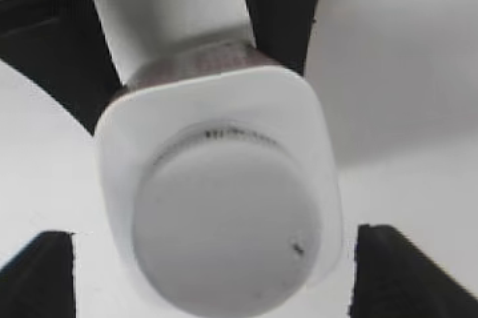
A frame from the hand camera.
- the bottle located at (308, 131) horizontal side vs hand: Right.
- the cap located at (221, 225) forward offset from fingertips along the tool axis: 1.1 centimetres.
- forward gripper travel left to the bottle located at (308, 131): 4.0 centimetres.
